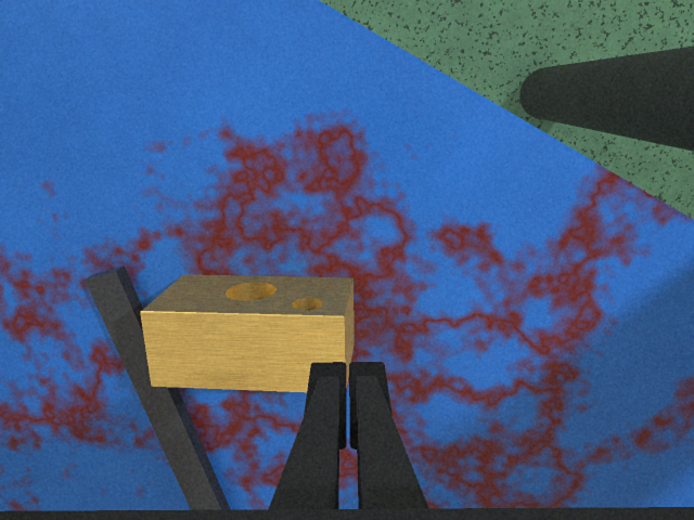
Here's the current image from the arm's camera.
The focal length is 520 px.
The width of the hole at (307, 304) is 1.5 cm.
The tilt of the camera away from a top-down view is 19 deg.
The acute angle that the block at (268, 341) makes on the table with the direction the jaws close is 0 deg.
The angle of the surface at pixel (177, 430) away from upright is 90 deg.
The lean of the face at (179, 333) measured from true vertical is 90 deg.
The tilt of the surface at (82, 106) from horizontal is 0 deg.
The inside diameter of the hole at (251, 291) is 2.6 cm.
